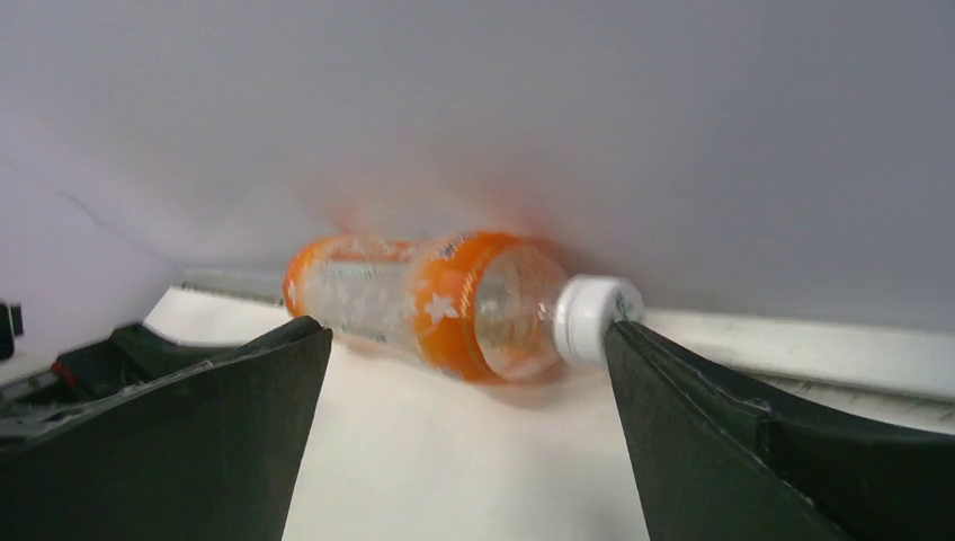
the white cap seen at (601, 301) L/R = Right
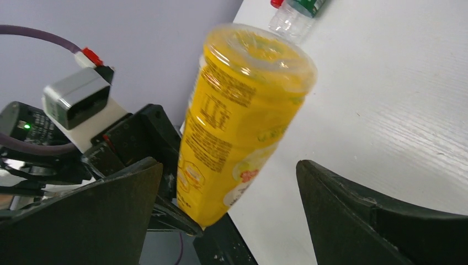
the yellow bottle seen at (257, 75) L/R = Right
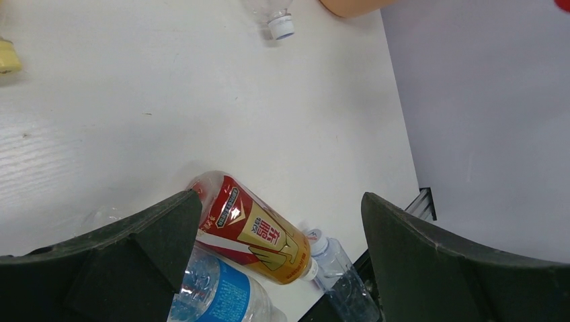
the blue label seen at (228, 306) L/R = Left
